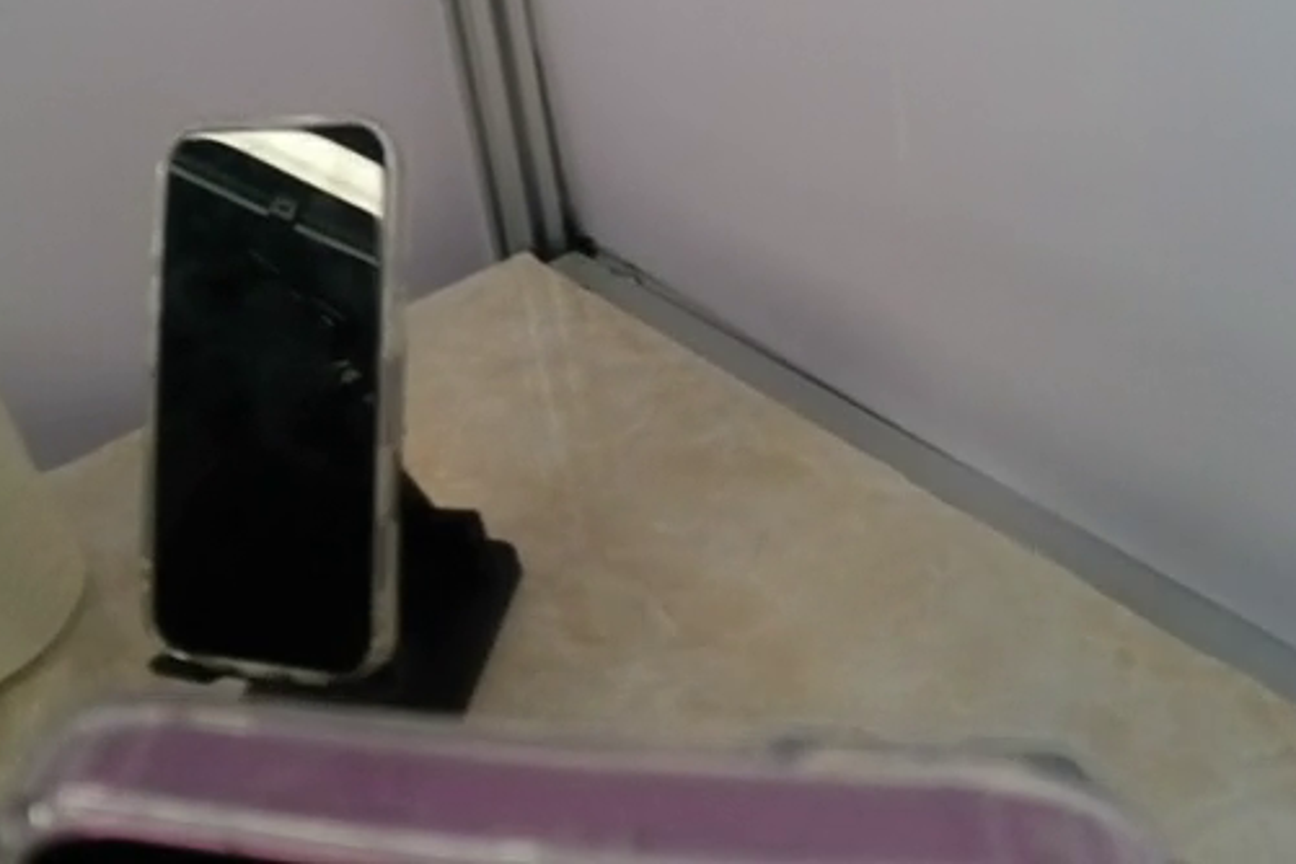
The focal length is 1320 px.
> Length of the phone @ (280, 319)? Tell me briefly.
It measures roughly 5.9in.
> Hey, which is nearer the camera, the phone @ (280, 319) or the black stand @ (459, 572)? Tell me briefly.
The phone.
